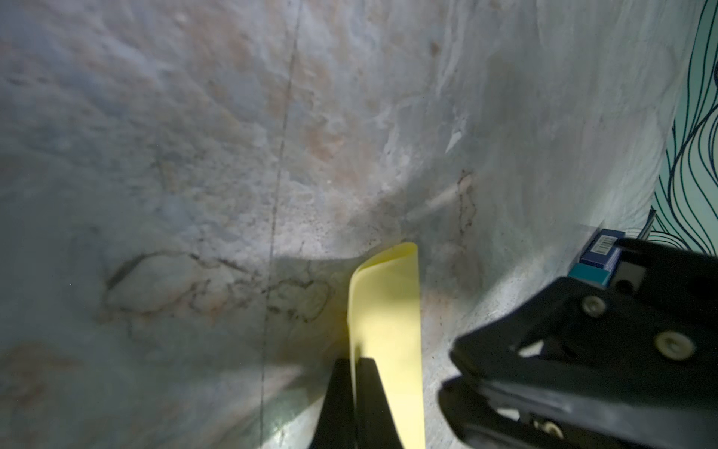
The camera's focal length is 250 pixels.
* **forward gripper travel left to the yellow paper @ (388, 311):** 1.7 centimetres
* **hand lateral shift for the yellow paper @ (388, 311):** Right 1.4 centimetres
